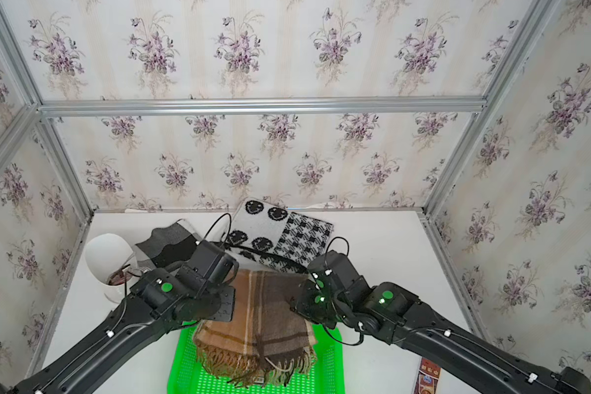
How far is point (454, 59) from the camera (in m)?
0.908
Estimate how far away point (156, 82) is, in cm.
94.6
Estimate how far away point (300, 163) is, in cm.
115.4
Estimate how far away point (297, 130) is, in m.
1.057
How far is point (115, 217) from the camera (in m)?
1.242
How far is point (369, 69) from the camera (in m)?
0.931
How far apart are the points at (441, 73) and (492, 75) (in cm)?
12.9
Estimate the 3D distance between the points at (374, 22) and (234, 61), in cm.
34.5
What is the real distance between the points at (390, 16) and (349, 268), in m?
0.648
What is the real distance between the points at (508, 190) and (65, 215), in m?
1.279
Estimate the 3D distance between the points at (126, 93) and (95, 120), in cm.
12.8
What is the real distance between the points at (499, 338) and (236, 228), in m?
0.784
